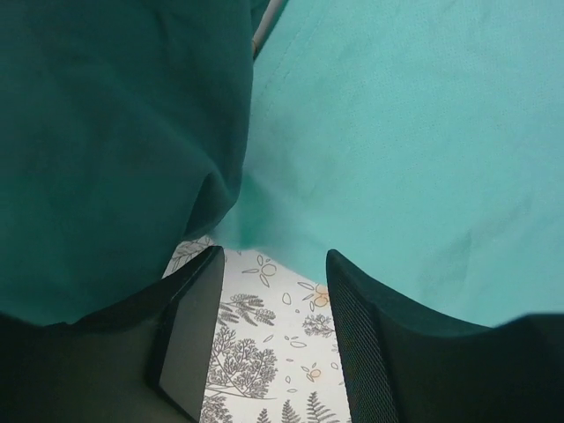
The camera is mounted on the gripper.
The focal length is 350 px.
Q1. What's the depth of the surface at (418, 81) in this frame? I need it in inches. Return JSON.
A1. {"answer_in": 6.5}

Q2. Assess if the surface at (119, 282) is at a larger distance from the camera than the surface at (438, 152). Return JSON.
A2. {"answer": false}

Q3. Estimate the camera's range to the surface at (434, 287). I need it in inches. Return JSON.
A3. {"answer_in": 8.7}

